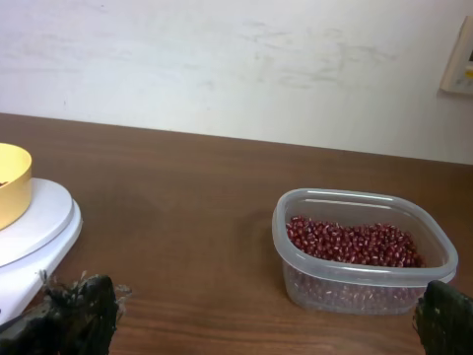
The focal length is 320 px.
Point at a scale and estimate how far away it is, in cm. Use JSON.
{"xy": [3, 259], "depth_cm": 26.2}
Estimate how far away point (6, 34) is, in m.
0.528
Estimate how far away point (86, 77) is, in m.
0.563
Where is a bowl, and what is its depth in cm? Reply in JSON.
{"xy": [334, 286], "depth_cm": 26.4}
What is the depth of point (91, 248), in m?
0.330
